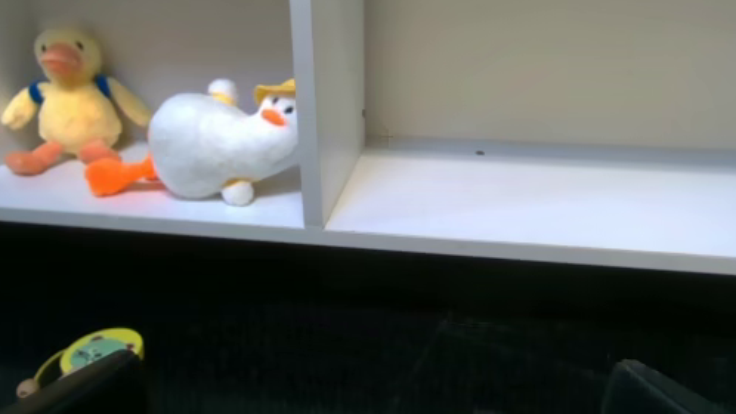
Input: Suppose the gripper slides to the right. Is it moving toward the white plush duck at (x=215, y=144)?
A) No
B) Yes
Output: A) No
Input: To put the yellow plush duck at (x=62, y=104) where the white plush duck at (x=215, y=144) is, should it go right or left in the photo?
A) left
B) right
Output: B) right
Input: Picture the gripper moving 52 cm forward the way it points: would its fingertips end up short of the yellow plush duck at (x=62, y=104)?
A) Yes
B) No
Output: B) No
